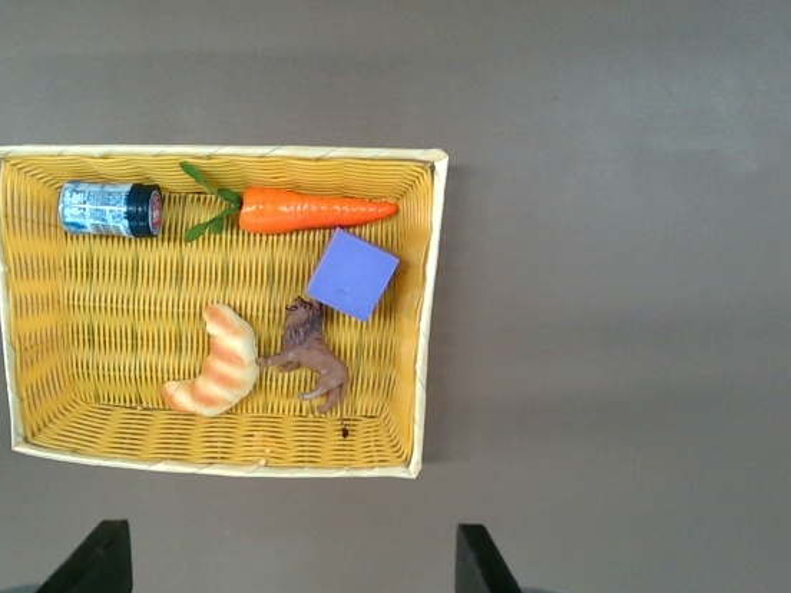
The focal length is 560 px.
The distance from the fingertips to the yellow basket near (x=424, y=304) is 33.1 centimeters.
